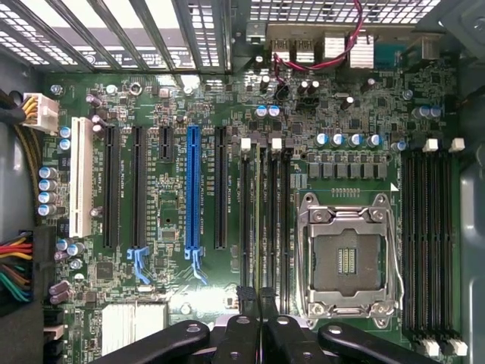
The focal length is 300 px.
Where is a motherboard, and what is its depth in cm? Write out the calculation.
Pixel: (308, 187)
Edge pixels: (42, 212), (456, 210)
Size in pixels = √((456 − 42)² + (212 − 210)²) = 414 px
Actual size ≈ 31.1 cm
Depth = focal length × actual size / size in pixels = 300 × 31.1 / 414 = 22.5 cm
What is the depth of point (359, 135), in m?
0.224
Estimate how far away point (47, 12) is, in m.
0.153
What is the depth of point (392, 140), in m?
0.230
